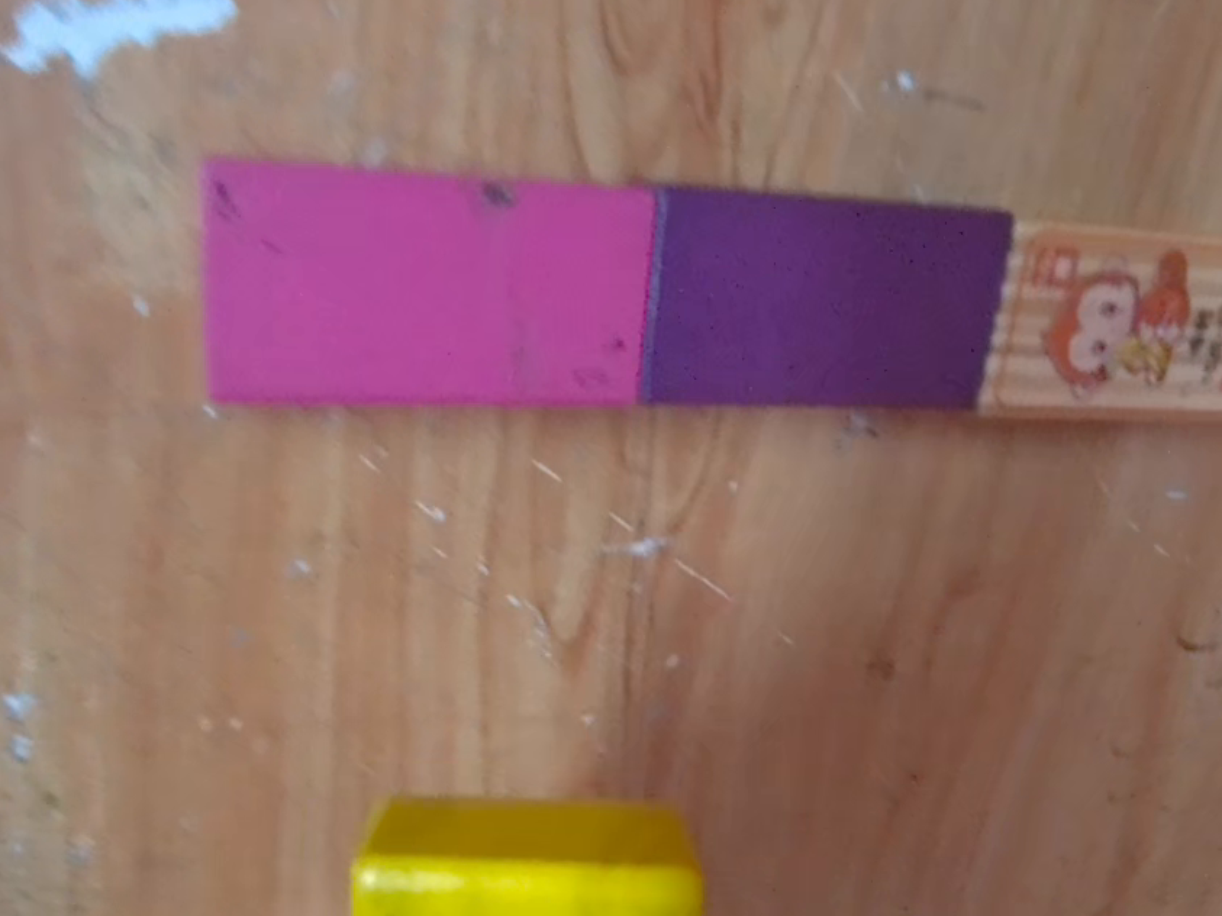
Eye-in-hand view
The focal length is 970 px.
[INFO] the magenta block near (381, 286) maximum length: 6.1 centimetres.
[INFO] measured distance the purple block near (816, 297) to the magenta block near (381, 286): 6.6 centimetres.
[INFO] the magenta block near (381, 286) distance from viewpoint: 13.0 centimetres.
